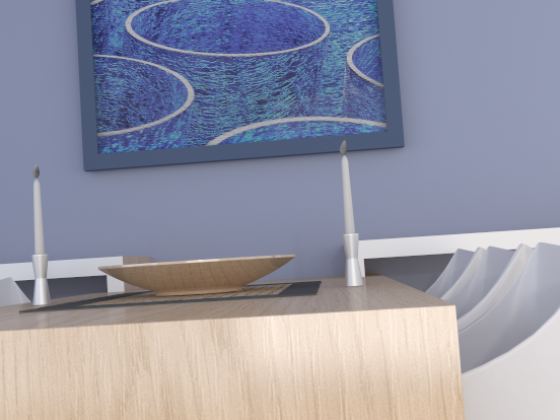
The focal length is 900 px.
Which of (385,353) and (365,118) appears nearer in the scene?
(385,353)

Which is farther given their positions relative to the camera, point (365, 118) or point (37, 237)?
point (365, 118)

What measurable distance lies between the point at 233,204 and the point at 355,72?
0.70 m

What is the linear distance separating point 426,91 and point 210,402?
253 cm

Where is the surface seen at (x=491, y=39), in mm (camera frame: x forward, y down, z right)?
(3510, -662, 817)

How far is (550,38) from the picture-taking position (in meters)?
3.50

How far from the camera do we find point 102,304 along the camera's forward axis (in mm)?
1833

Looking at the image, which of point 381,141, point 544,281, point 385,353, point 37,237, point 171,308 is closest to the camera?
point 385,353

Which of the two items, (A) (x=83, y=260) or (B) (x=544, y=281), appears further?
(A) (x=83, y=260)

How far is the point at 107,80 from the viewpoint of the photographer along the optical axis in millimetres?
3530

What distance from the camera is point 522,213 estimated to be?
347 cm

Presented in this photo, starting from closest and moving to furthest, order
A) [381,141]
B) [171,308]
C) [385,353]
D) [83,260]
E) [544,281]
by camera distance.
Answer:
[385,353] → [171,308] → [544,281] → [83,260] → [381,141]

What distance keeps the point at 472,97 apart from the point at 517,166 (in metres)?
0.32

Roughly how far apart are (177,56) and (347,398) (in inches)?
100

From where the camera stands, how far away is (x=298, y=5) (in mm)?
3496

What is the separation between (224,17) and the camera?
11.5 ft

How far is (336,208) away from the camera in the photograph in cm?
351

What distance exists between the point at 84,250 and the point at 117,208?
21 cm

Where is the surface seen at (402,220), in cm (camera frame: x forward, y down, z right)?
(350, 4, 47)

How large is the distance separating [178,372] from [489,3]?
2719 millimetres

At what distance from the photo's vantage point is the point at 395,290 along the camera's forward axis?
68.1 inches

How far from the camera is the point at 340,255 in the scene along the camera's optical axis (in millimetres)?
3504

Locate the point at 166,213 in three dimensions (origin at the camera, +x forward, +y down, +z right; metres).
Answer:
(3.56, 0.01, -0.45)
